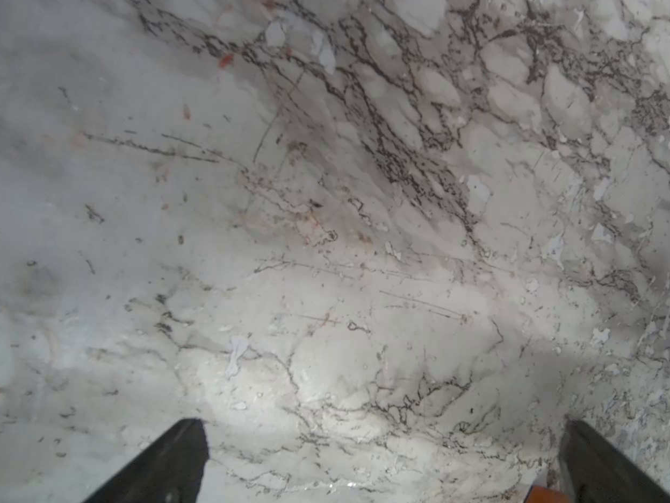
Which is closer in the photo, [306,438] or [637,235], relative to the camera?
[306,438]

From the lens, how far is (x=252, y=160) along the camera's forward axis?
13.7cm

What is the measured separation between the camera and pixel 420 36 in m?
0.142

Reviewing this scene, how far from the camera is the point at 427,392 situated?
0.590ft

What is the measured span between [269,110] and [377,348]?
0.105 m

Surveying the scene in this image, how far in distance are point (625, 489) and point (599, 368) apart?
18.5cm

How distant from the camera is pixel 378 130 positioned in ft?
0.479

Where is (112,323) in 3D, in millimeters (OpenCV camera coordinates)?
(-76, 23, 137)

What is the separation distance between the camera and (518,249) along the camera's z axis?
177 millimetres

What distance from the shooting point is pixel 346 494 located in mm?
179

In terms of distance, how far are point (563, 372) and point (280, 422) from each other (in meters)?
0.163

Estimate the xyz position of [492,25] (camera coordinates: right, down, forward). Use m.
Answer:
(0.071, -0.095, 0.149)

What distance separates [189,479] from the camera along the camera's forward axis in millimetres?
98

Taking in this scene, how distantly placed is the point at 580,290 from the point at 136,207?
22.0 cm

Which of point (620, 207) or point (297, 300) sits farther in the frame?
point (620, 207)

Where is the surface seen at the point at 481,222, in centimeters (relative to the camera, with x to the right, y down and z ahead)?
(7.2, -1.3, 16.8)

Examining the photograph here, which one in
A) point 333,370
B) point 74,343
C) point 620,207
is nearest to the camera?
point 74,343

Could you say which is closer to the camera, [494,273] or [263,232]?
[263,232]

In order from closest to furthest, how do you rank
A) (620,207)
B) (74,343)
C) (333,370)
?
(74,343) < (333,370) < (620,207)

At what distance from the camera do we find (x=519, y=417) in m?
0.201

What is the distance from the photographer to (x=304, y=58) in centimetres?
13.3

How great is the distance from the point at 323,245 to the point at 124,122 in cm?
7.8

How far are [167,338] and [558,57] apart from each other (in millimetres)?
208
